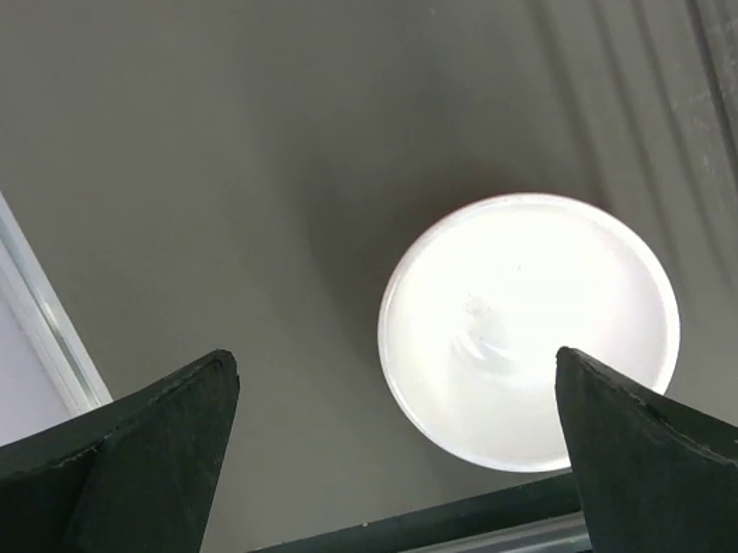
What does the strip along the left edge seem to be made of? It seems to be made of shiny metal or plastic.
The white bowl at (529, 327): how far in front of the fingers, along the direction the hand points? Roughly 3.1 in.
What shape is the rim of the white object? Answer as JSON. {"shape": "round"}
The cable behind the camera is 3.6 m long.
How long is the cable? 3.6 m
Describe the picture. A white bowl sits on a grey surface, with two dark gripper fingers reaching in from the bottom corners.
